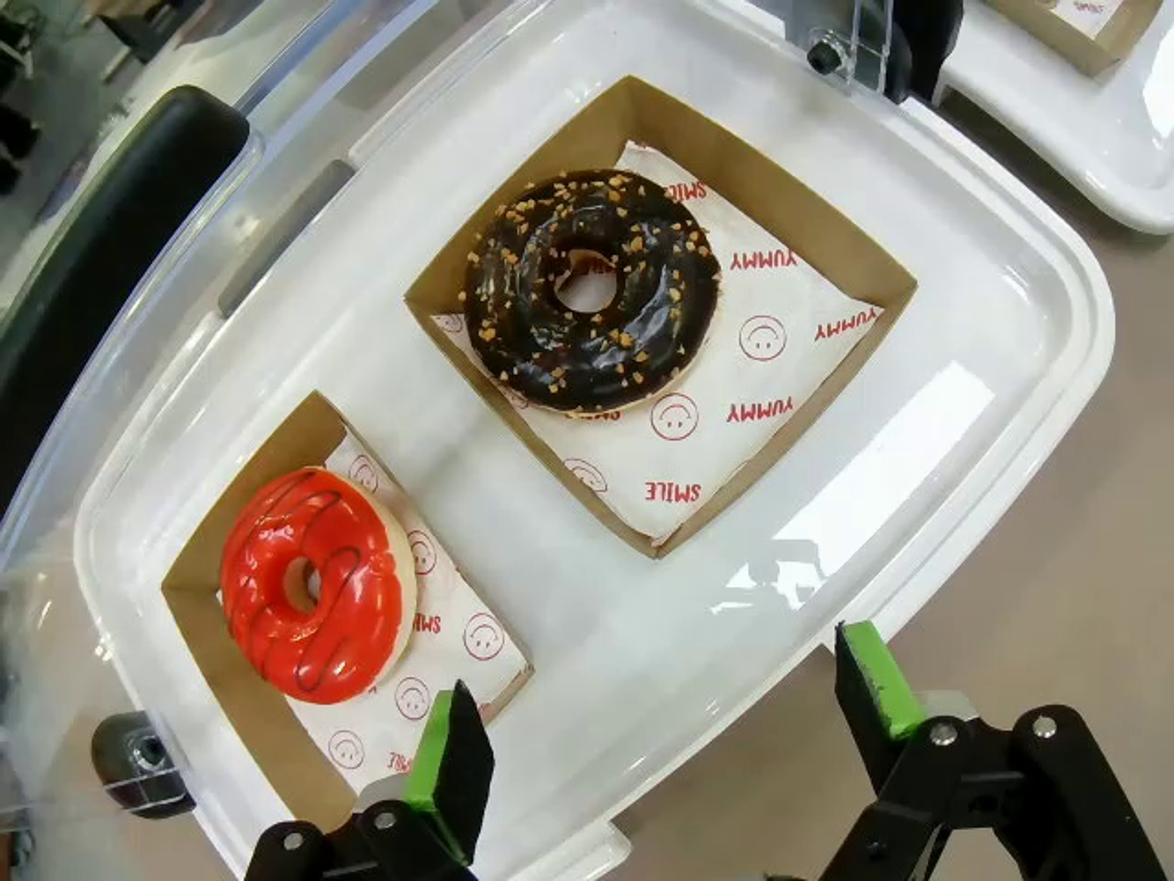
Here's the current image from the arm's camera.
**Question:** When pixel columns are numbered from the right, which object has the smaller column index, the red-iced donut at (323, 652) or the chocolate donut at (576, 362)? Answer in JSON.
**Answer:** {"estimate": "the chocolate donut"}

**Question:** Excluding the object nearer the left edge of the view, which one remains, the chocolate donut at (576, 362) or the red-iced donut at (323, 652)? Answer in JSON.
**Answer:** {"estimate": "the chocolate donut"}

